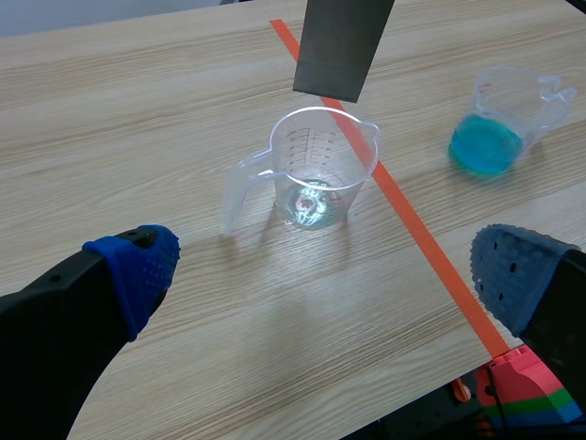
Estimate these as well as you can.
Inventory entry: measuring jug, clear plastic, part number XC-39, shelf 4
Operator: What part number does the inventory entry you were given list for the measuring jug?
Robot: XC-39
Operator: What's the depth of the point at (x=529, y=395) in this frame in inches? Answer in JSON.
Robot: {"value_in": 10.2}
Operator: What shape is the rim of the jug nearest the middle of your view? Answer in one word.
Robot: Round
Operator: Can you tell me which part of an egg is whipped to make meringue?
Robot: The egg white
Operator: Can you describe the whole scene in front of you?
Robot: I see a light wood-grain tabletop with two clear plastic jugs on it, one of them holding blue liquid. An orange line runs across the table, and my two dark fingers with blue textured tips reach in from the sides. A dark grey piece hangs into view at the top, and there are red, green and blue pieces at the lower right.
